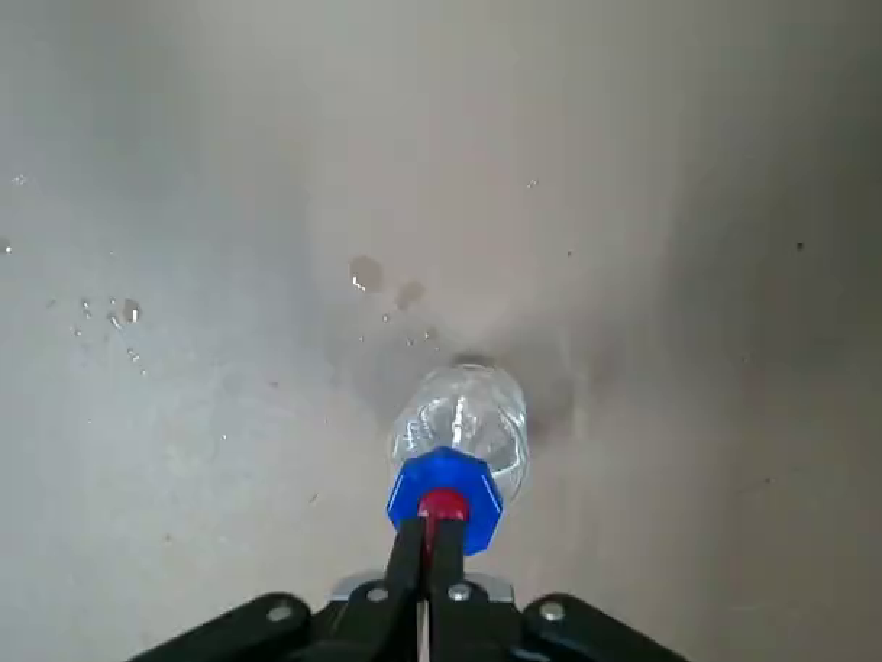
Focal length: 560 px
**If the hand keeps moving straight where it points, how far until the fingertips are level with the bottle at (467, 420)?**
66 mm

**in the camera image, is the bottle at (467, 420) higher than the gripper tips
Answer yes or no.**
yes

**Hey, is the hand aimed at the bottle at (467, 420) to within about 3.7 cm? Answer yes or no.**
yes

